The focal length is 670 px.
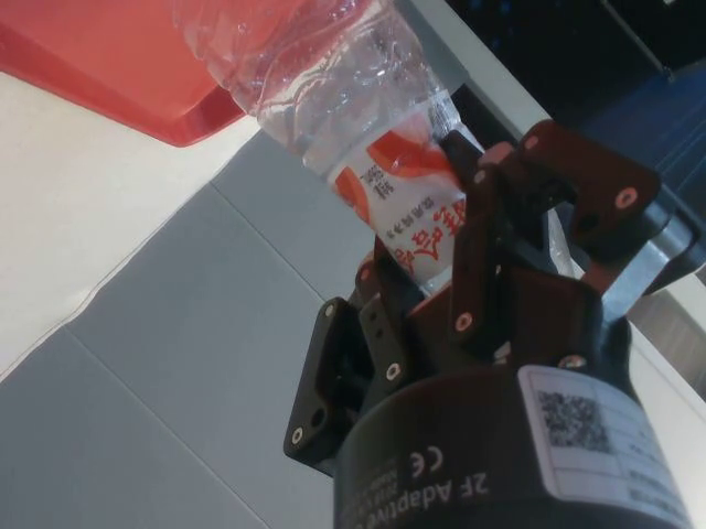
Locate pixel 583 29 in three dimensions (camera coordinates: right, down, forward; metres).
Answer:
(0.797, -0.865, 2.365)

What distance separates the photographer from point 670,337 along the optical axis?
8.014 feet

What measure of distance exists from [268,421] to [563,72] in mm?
1719

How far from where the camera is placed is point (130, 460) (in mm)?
1361

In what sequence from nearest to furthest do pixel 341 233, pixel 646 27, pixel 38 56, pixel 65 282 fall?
pixel 38 56
pixel 65 282
pixel 341 233
pixel 646 27

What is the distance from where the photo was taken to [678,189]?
2423 millimetres

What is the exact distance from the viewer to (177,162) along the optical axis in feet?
1.76

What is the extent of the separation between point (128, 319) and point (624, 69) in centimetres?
192.3

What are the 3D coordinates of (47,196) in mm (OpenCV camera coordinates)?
(-171, -44, 377)

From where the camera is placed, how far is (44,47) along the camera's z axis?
243 mm

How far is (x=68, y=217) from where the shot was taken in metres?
0.44

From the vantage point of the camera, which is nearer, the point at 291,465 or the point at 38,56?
the point at 38,56

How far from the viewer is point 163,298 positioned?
4.388 feet

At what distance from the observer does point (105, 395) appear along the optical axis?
4.438 feet

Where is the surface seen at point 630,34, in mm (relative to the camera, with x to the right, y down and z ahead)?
(960, -843, 2359)

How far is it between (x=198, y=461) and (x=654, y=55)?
2040mm

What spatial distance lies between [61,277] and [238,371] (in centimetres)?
81.9

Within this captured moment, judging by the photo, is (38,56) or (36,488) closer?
(38,56)

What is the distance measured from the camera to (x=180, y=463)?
1.36 m

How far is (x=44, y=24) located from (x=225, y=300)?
1.12 m

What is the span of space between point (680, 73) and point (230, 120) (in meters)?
2.29

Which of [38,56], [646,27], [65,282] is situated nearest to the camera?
[38,56]

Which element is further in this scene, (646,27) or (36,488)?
(646,27)
